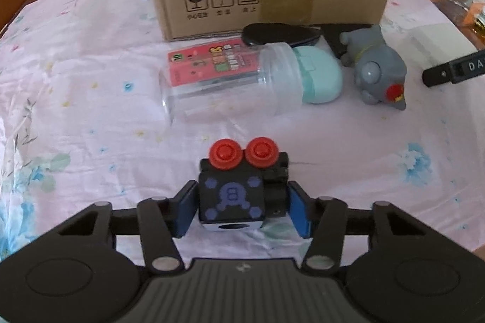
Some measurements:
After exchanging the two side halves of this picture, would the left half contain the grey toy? Yes
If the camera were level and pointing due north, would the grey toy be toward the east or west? East
